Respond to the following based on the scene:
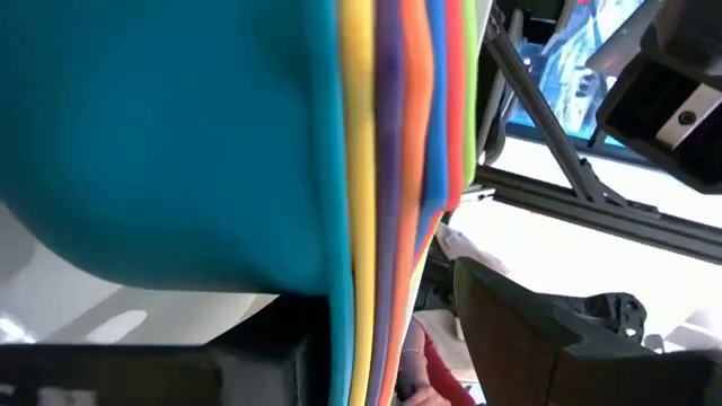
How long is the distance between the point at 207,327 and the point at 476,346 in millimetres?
116

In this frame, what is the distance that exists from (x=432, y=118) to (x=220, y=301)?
12.9 cm

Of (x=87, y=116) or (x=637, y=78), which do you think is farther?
(x=637, y=78)

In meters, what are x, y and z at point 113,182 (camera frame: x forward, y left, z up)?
(0.068, 0.047, 0.005)

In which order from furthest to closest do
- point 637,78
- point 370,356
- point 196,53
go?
1. point 637,78
2. point 370,356
3. point 196,53

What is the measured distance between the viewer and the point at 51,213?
0.07 meters

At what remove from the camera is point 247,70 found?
60mm

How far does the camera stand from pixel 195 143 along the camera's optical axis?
0.215ft

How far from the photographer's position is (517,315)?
70mm

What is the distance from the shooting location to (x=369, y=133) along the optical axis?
6.3cm

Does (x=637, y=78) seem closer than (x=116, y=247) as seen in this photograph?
No

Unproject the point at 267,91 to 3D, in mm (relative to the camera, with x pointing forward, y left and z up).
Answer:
(61, 16, 19)

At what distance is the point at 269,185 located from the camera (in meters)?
0.07

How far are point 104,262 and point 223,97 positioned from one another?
0.147 ft

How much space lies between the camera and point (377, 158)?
0.07 m

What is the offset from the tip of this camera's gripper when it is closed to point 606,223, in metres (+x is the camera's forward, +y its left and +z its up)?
(0.339, -0.290, -0.002)

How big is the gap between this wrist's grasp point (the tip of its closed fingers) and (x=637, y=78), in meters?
0.15

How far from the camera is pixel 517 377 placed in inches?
2.78

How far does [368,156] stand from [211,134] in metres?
0.03

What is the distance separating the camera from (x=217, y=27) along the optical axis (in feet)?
0.19

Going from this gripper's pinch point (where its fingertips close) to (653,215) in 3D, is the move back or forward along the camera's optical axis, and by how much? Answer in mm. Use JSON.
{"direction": "forward", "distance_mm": 318}

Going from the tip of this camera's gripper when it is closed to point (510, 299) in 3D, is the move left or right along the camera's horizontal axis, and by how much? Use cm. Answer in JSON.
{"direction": "right", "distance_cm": 2.1}

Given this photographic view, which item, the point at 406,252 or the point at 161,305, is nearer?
the point at 406,252

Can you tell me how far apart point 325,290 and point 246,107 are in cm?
3.8

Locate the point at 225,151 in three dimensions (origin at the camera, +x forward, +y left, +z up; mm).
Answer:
(66, 25, 10)

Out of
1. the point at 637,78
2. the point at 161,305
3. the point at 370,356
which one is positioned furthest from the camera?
the point at 637,78

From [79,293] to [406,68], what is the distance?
0.330 feet
